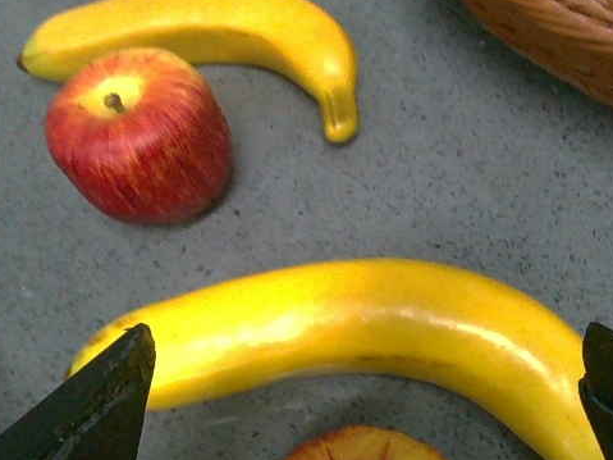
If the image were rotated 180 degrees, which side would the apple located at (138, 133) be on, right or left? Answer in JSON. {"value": "right"}
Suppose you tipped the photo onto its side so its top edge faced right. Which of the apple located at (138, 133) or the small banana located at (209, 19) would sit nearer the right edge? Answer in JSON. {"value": "the small banana"}
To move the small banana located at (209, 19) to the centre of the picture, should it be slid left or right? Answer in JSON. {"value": "right"}
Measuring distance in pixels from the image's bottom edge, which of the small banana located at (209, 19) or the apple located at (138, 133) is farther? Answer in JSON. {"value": "the small banana"}
